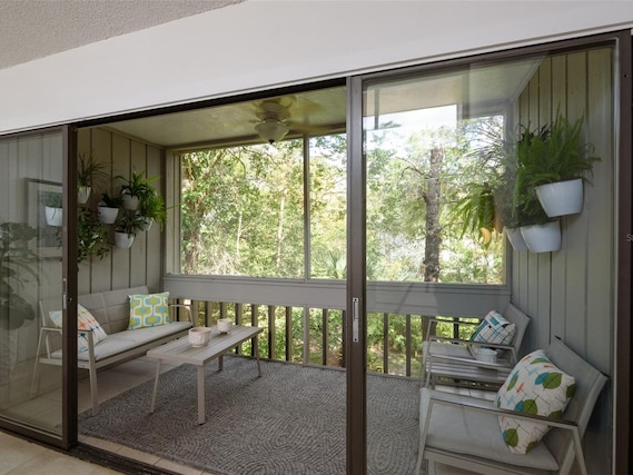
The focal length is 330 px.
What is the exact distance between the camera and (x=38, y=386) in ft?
7.45

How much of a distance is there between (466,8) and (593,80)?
0.53 metres

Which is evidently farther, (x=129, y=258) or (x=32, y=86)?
(x=129, y=258)

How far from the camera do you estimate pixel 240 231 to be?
13.6ft

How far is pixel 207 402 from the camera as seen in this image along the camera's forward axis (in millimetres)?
2822

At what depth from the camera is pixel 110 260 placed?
3.71 metres

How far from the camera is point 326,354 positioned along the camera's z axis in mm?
3714

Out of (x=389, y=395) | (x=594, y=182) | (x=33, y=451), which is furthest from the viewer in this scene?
(x=33, y=451)

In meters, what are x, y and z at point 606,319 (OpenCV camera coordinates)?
(1.04, 0.29, 1.21)

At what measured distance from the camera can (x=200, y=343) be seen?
9.04 ft

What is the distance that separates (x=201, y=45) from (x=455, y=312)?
1769 millimetres

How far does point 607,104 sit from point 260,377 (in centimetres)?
330

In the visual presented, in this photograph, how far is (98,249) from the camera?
353 cm

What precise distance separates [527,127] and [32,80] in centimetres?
289

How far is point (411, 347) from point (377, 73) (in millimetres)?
1176

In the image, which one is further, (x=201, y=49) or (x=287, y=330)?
(x=287, y=330)

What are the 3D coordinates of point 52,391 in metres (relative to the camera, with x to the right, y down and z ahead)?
(-1.77, 1.03, 2.20)

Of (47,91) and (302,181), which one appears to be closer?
(47,91)

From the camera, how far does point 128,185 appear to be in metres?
3.77

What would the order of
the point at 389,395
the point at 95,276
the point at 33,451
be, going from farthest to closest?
1. the point at 95,276
2. the point at 33,451
3. the point at 389,395

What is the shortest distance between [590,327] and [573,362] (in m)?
0.14

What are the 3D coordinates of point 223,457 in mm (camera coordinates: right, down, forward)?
(-588, 1381, 2079)

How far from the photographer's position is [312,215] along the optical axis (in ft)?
12.4
